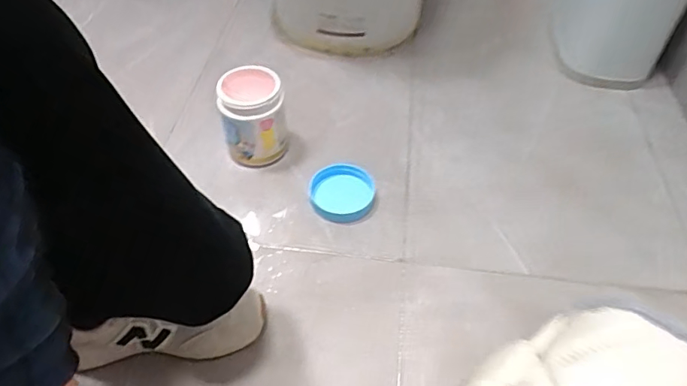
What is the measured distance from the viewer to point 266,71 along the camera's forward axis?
2.318 feet

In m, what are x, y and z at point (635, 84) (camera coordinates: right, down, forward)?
(0.497, -0.185, 0.831)

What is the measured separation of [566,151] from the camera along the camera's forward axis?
2.474 ft

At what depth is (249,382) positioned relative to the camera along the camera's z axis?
21.72 inches

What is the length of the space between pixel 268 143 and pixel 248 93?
8.3cm

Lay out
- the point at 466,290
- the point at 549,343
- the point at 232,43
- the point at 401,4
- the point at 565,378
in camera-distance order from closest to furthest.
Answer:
the point at 565,378
the point at 549,343
the point at 466,290
the point at 232,43
the point at 401,4

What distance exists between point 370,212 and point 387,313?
153 mm

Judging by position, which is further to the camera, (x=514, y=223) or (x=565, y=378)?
(x=514, y=223)

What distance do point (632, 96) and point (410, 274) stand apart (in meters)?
0.500

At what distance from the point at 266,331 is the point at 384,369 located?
147 mm

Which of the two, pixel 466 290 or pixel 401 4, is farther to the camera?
pixel 401 4

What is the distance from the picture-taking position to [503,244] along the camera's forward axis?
2.205ft

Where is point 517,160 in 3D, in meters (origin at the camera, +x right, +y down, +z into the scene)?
(0.267, -0.050, 0.751)

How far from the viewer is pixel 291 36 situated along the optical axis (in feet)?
3.033

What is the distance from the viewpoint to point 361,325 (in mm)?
604

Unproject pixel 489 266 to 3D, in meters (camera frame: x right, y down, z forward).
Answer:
(0.194, 0.098, 0.648)

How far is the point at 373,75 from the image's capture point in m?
0.878

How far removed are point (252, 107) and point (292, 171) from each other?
13.4cm

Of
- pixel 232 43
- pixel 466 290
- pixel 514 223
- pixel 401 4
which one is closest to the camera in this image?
pixel 466 290

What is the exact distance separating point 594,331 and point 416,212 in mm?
356

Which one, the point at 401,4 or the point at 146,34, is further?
the point at 401,4

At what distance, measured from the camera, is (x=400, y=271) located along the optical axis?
2.124ft

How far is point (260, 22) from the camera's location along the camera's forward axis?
96.4cm
